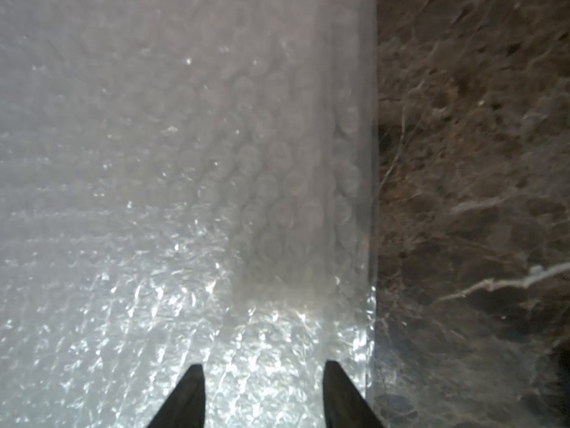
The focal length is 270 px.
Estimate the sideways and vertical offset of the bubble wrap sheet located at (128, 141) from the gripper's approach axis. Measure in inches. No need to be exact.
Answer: To center the bubble wrap sheet located at (128, 141) on the tool axis, the gripper moves 2 in to the left and 3 in up.
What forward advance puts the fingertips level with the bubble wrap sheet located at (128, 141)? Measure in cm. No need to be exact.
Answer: Along the gripper's pointing direction, the bubble wrap sheet located at (128, 141) lies ahead of the fingertips by 4 cm.
